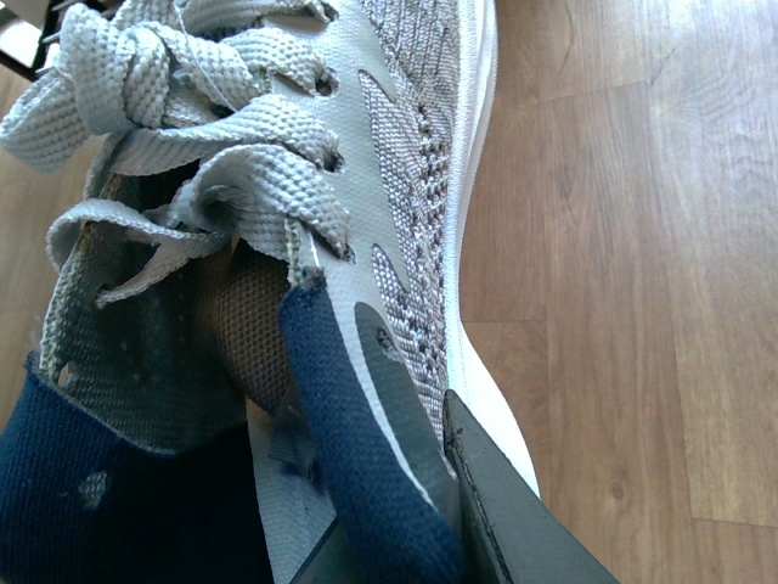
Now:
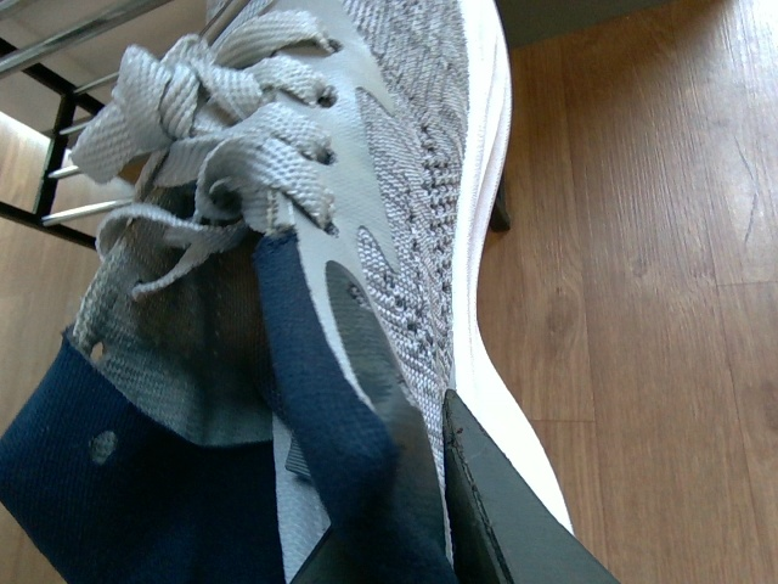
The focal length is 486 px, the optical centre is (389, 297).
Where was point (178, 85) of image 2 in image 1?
moved
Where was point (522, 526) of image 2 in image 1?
on the gripper
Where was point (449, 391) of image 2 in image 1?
on the gripper
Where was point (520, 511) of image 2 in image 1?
on the gripper
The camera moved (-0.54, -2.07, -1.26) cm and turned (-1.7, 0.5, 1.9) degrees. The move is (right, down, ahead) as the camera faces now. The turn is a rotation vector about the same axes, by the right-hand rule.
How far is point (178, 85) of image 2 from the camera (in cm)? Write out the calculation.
Match in image 1: it moved, so can't triangulate
Depth: about 8.1 cm
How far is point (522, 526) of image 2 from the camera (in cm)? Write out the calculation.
Match in image 1: it moves with the camera, so can't triangulate
Depth: about 6.4 cm
